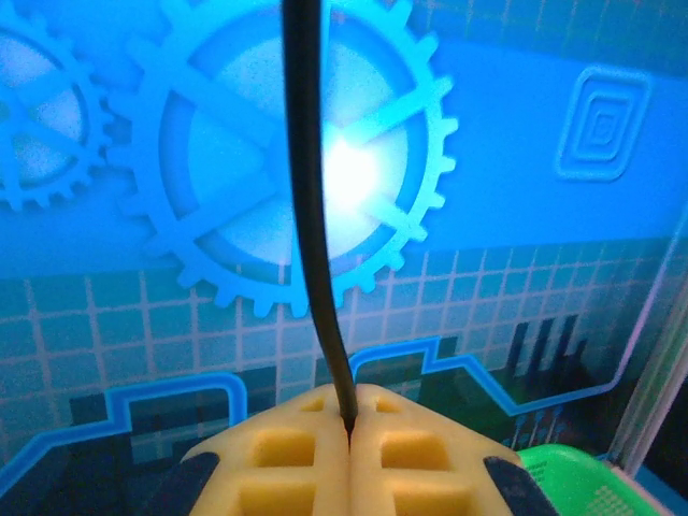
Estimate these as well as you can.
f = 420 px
Tell me how far into the scene the surface at (663, 457) sits, measured from the camera. (in inches) Just the number.
27.1

The surface at (549, 273) is it farther from camera than the surface at (247, 338)? (yes/no)
Yes

How long would a straight line from the surface at (396, 248) to the surface at (135, 171) be in inches? Just the number.
9.2

What's the as-the-crow-flies distance from the surface at (663, 457) to the surface at (247, 338) in inches? Just the number.
29.0

Can you tell how far the surface at (126, 428) is from the camera in inches? Just the number.
14.5

Looking at this photo, is the surface at (396, 248) farther from the camera than the surface at (54, 325)? (yes/no)
Yes

Give me the direct distance from the surface at (54, 325) to the surface at (549, 273). (in inches) Just the number.
20.0

Estimate the camera's range to the surface at (135, 171). (in inches) Just the number.
11.7

